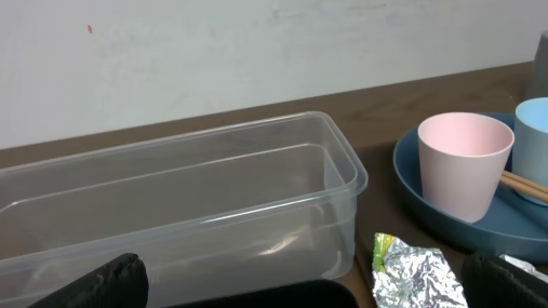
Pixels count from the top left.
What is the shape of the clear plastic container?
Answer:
It is rectangular with rounded corners.
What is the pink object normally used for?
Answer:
It is normally used for holding a beverage to drink.
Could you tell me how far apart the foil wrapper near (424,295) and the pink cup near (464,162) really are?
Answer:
About 4.1 in.
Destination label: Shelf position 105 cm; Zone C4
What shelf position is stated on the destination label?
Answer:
105 cm
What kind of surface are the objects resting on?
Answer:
They are resting on a brown surface in front of a white wall.
